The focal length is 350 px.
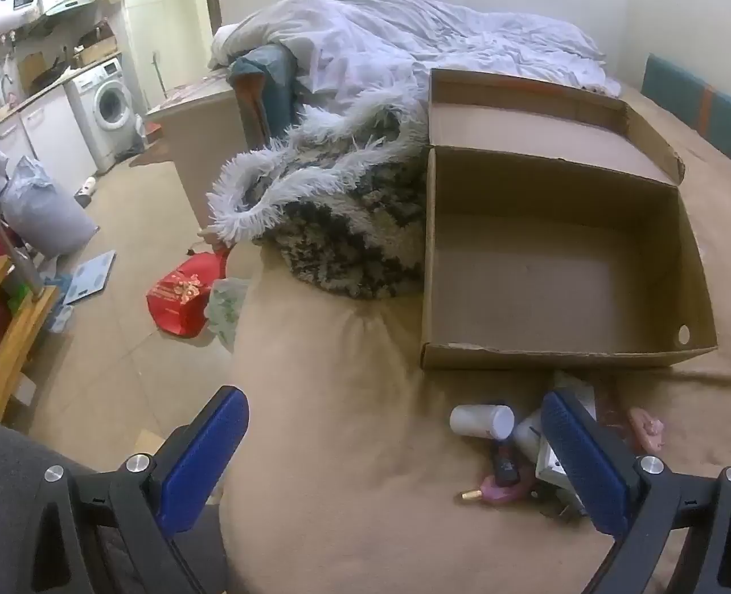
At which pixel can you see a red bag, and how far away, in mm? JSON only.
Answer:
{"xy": [182, 297], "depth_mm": 936}

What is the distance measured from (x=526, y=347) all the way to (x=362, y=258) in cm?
19.1

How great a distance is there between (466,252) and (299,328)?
19.5 cm

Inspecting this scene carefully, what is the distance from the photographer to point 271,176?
41.8cm

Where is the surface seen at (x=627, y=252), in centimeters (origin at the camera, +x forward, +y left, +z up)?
(34.0, -31.8, 5.3)

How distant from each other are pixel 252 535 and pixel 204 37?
154.92 inches

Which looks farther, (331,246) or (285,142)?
(285,142)

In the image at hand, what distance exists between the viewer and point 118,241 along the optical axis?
1.346 m

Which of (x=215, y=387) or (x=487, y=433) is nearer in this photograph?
(x=487, y=433)

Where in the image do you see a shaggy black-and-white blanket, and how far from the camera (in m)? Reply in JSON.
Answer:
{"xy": [336, 217], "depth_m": 0.347}

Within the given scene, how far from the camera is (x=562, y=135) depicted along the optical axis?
0.324 metres

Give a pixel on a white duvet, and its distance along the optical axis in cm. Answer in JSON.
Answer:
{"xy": [398, 35], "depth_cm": 107.2}

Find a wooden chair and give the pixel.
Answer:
(15,351)

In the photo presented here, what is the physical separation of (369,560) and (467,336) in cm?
22.2

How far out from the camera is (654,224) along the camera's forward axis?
30.2 cm

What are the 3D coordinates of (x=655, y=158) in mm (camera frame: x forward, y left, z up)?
(291, -347, 167)

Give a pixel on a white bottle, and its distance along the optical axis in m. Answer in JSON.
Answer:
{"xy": [481, 420], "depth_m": 0.246}

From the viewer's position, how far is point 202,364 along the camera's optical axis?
0.881m

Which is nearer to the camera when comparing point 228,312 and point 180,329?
point 228,312

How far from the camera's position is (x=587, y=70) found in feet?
3.353

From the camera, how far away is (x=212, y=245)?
1.129m

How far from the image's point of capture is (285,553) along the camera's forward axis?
21.2cm
